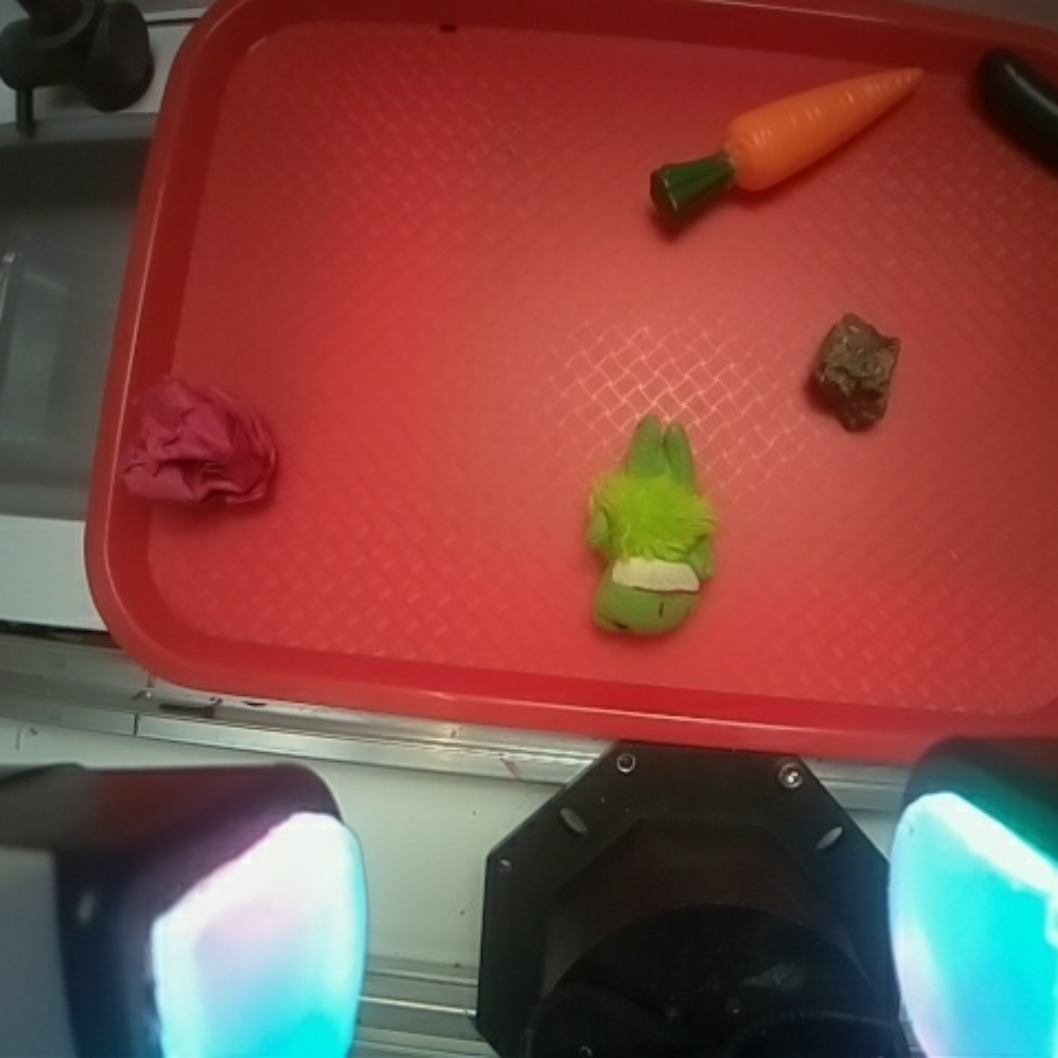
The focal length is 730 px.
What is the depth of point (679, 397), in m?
0.286
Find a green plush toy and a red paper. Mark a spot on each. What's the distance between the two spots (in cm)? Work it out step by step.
Green plush toy: pixel (651, 532), depth ≈ 26.5 cm
Red paper: pixel (197, 441), depth ≈ 25.7 cm
Difference across the image ≈ 16.7 cm
Depth difference = 26.5 - 25.7 = 0.8 cm
Total distance = sqrt(difference across the image^2 + depth difference^2) = sqrt(16.7^2 + 0.8^2) = 16.7 cm
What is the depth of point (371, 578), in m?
0.287
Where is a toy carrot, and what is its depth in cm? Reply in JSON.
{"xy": [794, 131], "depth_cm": 27.4}
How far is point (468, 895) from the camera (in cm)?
27.7
